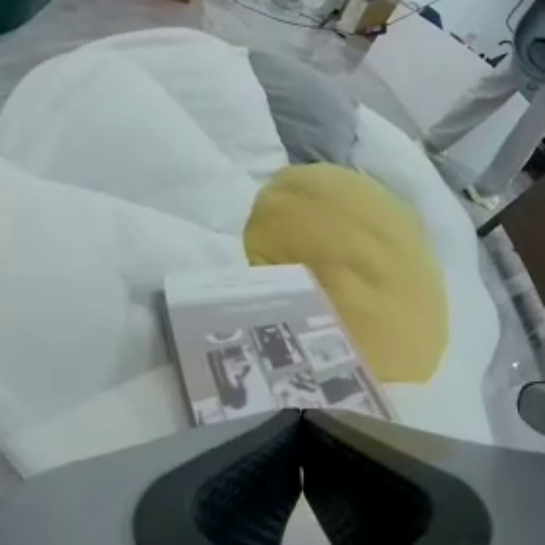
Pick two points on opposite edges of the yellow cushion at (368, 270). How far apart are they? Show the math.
True size ~ 35.3 cm
Endpoints: (271, 182), (447, 342)
Size in pixels = sqrt((447 - 271)**2 + (342 - 182)**2) = 238 px
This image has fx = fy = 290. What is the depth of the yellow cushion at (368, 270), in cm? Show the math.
Distance = focal length * true size / size in pixels = 290 * 35.3 / 238 = 43.0 cm
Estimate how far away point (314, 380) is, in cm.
24.1
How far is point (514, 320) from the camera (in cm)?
98.2
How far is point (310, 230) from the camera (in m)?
0.396
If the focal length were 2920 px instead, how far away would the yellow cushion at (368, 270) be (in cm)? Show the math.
Distance = focal length * true size / size in pixels = 2920 * 35.3 / 238 = 433.1 cm
